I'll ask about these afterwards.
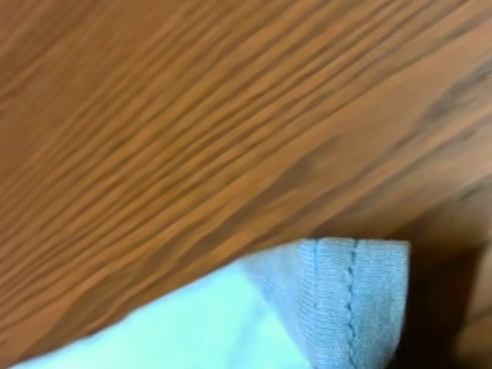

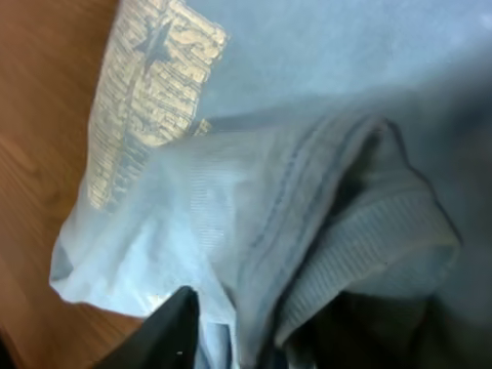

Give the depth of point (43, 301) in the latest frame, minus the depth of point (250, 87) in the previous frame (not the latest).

146 mm

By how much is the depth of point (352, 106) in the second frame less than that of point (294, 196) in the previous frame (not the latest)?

45 mm

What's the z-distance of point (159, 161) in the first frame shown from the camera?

Approximately 166 mm

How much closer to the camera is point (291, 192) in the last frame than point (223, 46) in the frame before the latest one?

67 mm

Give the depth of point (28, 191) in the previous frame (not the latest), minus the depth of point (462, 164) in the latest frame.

142 mm

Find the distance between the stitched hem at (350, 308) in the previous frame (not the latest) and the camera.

Approximately 94 mm

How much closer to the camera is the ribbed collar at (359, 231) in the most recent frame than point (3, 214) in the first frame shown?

160 mm

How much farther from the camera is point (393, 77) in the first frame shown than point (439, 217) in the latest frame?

36 mm

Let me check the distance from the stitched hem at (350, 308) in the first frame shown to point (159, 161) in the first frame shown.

Approximately 90 mm

